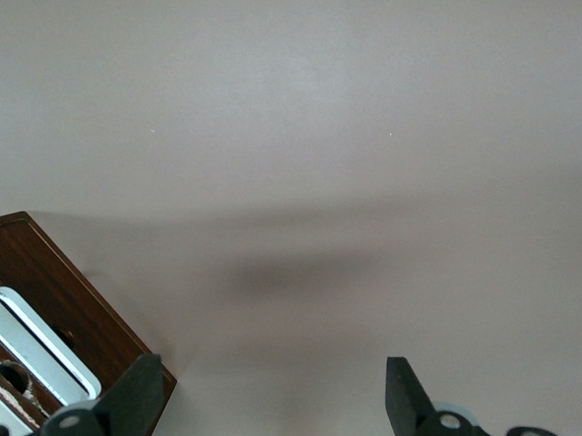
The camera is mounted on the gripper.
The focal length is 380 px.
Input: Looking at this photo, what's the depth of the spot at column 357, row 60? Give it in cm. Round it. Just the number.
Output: 49
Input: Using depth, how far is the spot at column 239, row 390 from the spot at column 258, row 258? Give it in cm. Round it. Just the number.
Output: 24
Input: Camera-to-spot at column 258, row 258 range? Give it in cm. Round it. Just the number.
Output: 57
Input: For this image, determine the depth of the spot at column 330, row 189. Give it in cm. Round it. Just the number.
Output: 54
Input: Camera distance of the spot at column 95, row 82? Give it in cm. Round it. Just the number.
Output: 50
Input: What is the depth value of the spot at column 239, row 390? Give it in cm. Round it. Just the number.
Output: 63
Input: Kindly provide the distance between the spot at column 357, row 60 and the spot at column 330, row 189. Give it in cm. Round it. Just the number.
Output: 17
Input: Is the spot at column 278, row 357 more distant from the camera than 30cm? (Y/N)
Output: Y
